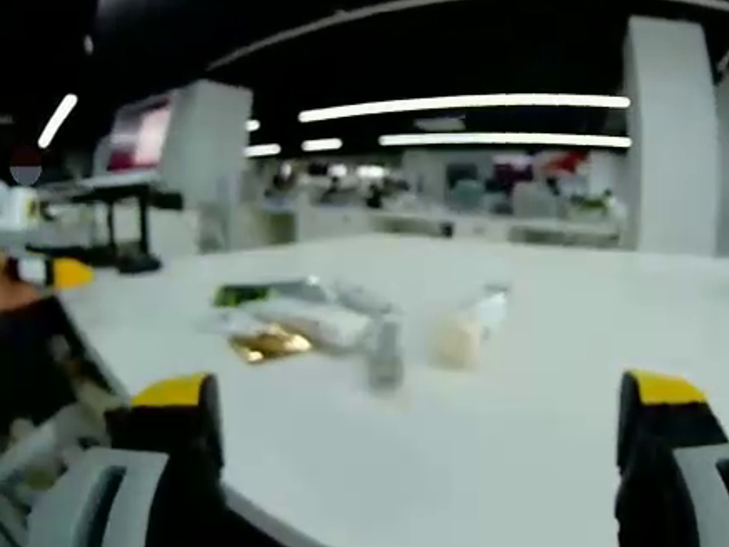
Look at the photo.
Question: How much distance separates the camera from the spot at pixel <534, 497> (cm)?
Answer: 14 cm

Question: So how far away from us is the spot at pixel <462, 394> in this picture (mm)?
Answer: 258 mm

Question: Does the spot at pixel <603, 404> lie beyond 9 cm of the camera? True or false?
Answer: True

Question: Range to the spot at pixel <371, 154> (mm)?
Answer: 5443 mm

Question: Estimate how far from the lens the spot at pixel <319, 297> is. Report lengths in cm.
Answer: 52 cm

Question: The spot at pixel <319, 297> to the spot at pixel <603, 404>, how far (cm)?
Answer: 39 cm

